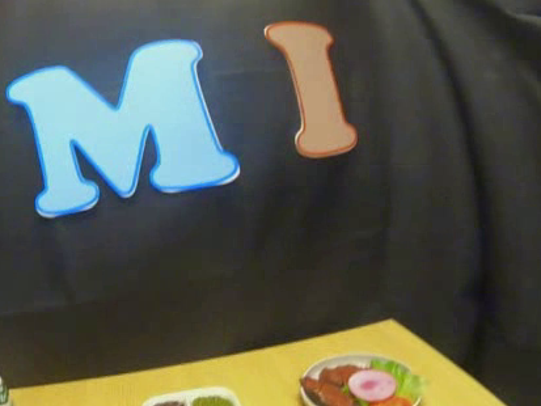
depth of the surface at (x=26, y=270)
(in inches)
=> 26.0 in
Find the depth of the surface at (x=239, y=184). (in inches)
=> 31.5 in
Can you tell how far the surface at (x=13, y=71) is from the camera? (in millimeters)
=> 637 mm
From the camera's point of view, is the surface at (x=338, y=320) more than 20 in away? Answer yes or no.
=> yes
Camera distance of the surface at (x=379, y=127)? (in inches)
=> 35.8 in
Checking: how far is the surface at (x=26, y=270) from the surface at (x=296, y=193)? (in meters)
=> 0.536 m
